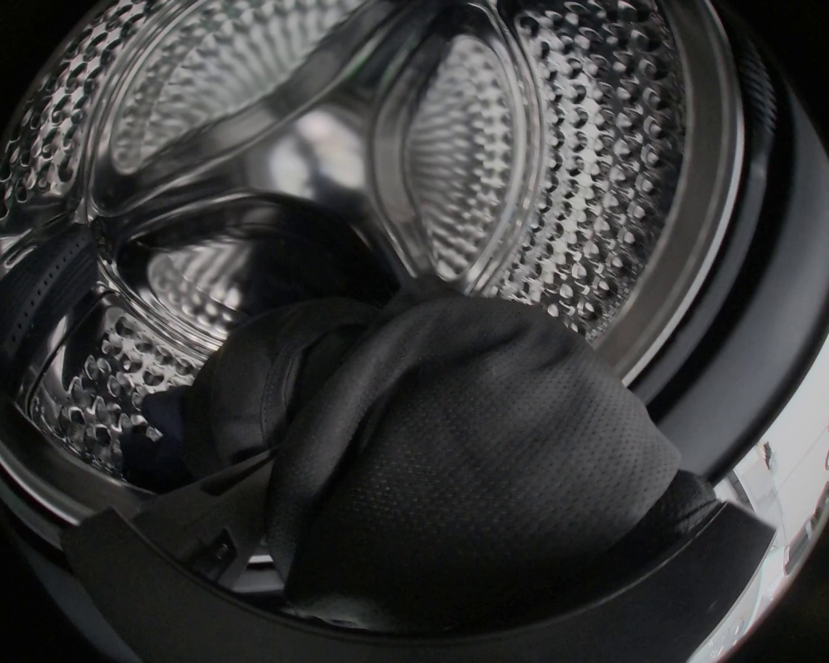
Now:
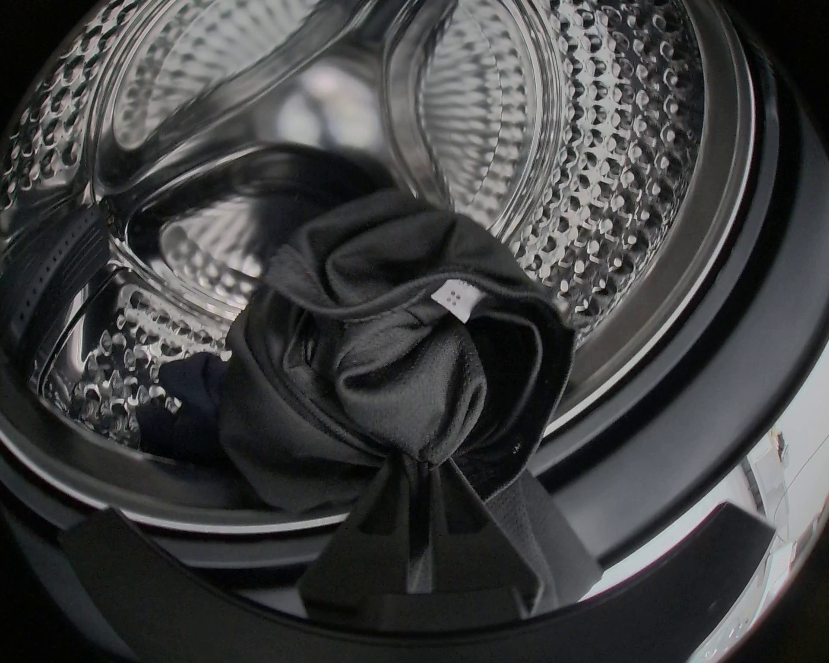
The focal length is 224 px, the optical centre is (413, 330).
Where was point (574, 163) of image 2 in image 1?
[551, 212]
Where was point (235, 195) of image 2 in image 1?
[224, 236]
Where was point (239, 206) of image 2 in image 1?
[227, 245]
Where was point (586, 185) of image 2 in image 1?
[561, 234]
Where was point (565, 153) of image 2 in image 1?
[544, 202]
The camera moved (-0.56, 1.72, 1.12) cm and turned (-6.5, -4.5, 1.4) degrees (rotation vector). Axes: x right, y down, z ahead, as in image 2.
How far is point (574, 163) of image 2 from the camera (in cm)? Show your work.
In image 1: (551, 212)
Lens distortion: too large to triangulate
Estimated depth ≈ 18.4 cm
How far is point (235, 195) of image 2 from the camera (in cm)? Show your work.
In image 1: (224, 236)
Lens distortion: too large to triangulate
Estimated depth ≈ 14.2 cm
